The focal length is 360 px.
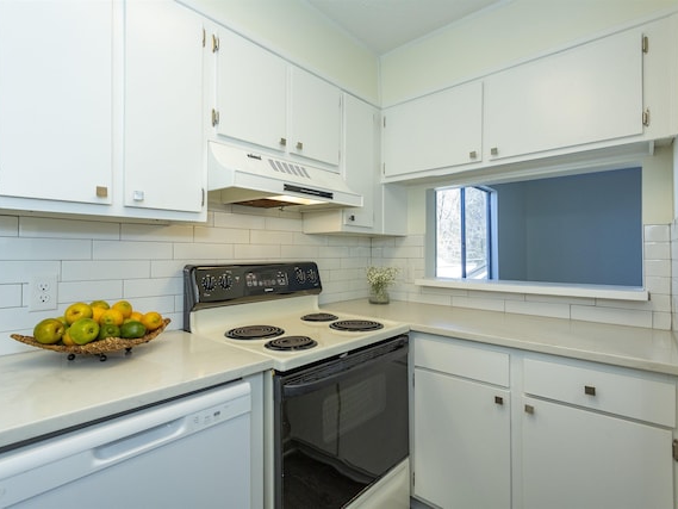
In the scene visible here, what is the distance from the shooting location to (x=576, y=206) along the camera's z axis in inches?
189

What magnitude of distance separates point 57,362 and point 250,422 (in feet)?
2.08

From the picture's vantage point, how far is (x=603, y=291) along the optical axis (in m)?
1.78

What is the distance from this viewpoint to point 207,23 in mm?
1451

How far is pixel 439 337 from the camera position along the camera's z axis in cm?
172

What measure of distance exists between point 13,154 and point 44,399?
68cm

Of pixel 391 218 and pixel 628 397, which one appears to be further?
pixel 391 218

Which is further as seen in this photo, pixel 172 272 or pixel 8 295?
pixel 172 272

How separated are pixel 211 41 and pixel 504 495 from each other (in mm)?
2241

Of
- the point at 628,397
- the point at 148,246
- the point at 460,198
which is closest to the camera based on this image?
the point at 628,397

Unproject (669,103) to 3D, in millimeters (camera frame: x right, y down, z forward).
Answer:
(1298, -596, 1465)

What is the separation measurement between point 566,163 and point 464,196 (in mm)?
1914

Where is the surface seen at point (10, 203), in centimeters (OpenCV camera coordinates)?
(-93, -14, 99)

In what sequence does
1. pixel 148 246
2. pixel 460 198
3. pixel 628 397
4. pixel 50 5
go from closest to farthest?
pixel 50 5
pixel 628 397
pixel 148 246
pixel 460 198

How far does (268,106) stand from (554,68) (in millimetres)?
1361

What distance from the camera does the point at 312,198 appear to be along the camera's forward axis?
1.68 m

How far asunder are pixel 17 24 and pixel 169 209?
65 cm

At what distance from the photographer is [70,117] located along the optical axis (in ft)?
3.59

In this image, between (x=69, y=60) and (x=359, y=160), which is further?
(x=359, y=160)

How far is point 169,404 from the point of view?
94cm

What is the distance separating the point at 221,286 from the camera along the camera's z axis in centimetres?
163

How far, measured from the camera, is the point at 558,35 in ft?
5.84

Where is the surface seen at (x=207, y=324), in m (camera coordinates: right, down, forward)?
(-0.59, 0.32, 1.62)
